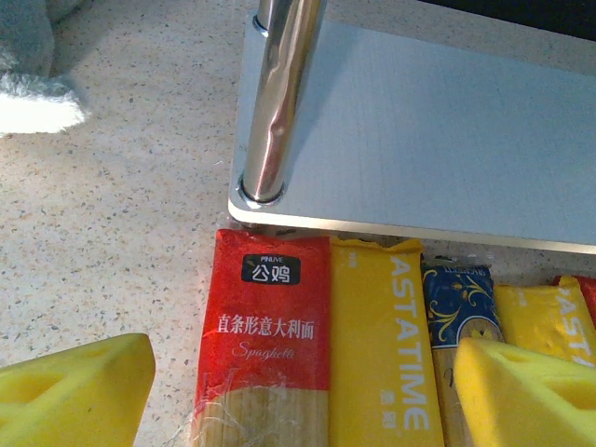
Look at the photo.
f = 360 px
**If a tracker's offset is estimated x minus true x (rightward positive), and it put the estimate on the yellow pack at pixel (384, 404) when the truth was the red pack at pixel (264, 363), is the offset negative or positive?
[1] negative
[2] positive**
[2]

**Hauling the yellow pack at pixel (384, 404) over to the red pack at pixel (264, 363), which side of the yellow pack at pixel (384, 404) is the leading side, left or right?
[1] left
[2] right**
[1]

